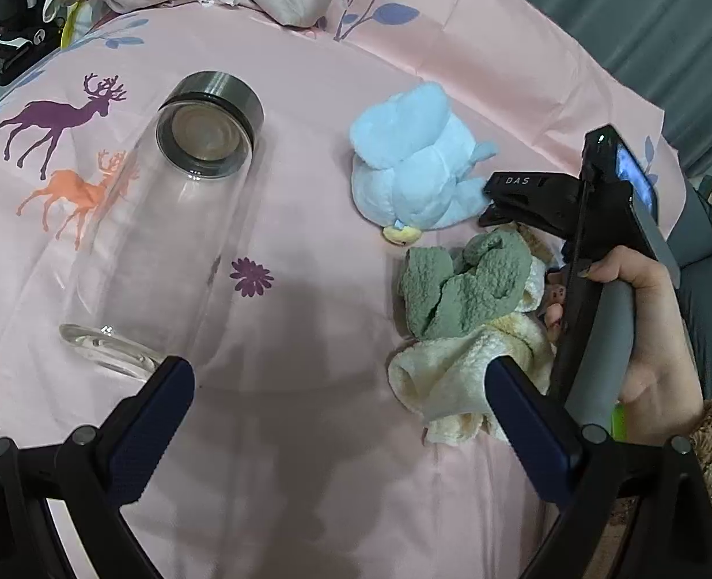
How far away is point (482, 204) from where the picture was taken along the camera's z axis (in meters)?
0.256

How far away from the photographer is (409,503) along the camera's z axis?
0.169 meters

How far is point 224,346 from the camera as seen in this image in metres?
0.168

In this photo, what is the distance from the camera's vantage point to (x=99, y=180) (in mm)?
167

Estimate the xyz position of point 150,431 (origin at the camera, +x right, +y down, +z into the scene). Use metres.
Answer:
(-0.053, 0.038, 0.075)

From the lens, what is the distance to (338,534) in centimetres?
14.6

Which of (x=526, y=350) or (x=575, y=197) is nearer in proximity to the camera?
(x=575, y=197)

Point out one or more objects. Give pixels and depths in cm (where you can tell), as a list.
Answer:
- cream towel (459, 373): 16.5 cm
- glass bottle (159, 240)

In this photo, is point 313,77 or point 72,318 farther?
point 313,77

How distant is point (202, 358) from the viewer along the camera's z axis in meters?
0.160

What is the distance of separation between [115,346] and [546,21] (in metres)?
0.678

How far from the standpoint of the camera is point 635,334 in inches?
5.57

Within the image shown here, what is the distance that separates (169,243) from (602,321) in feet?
0.770

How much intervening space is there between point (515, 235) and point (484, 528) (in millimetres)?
185

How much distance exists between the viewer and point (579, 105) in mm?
459

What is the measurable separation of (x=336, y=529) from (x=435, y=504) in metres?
0.061

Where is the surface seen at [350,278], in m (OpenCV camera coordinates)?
(-0.003, -0.007, 0.221)

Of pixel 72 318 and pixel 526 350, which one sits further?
pixel 526 350
